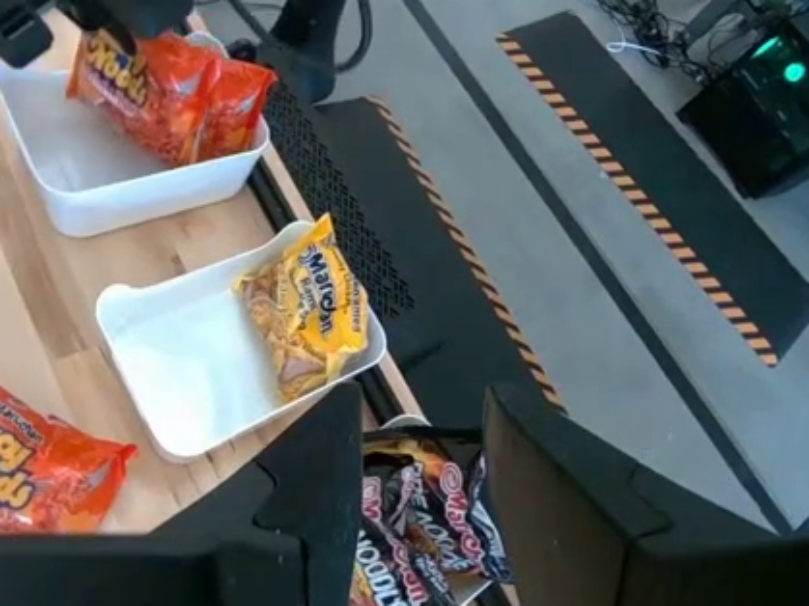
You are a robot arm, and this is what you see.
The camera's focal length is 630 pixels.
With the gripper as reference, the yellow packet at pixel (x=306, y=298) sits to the left.
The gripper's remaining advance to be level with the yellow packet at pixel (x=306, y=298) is 371mm.
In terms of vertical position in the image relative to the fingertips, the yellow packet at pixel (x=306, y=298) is further up.
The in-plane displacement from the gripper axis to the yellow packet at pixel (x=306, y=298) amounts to 62mm left and 114mm down.
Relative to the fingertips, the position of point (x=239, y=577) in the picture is lower.
